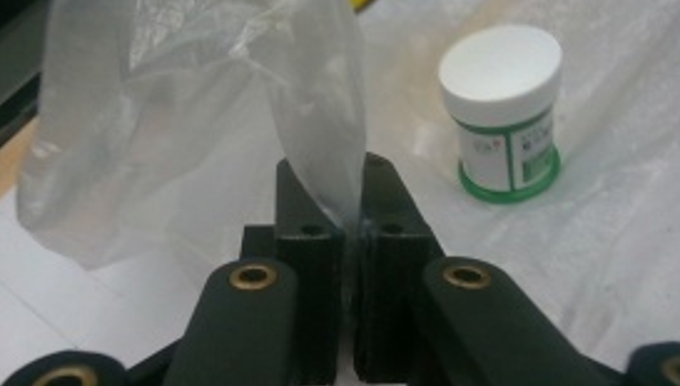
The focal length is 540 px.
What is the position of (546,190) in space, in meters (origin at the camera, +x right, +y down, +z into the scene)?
(0.080, -0.001, 0.218)

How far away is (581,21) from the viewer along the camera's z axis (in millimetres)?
272

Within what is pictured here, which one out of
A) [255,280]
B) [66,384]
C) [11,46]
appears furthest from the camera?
[11,46]

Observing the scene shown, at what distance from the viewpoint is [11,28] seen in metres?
1.463

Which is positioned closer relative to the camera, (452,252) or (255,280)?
(255,280)

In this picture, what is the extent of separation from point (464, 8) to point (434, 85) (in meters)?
0.064

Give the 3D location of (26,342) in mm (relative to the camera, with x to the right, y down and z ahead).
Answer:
(-151, 72, 244)

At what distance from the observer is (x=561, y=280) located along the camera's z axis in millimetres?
191

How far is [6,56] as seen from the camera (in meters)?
1.465

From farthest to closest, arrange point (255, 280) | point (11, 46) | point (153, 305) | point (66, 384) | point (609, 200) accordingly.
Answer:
1. point (11, 46)
2. point (153, 305)
3. point (609, 200)
4. point (255, 280)
5. point (66, 384)

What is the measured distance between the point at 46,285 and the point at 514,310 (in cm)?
26.5

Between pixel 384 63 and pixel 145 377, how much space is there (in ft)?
0.820

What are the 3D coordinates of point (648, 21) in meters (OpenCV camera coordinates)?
(0.139, -0.077, 0.260)

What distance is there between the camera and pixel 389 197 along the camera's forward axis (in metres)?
0.100

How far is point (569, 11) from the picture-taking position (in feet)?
0.918

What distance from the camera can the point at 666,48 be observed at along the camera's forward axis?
248mm

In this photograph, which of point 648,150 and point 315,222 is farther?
point 648,150

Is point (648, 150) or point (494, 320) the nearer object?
point (494, 320)

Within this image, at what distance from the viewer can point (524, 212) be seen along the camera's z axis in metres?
0.213

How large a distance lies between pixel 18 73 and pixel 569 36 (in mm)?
1626

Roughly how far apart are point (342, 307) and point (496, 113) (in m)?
0.119

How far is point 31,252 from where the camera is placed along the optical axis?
28.8 cm

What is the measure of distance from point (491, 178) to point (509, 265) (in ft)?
0.111
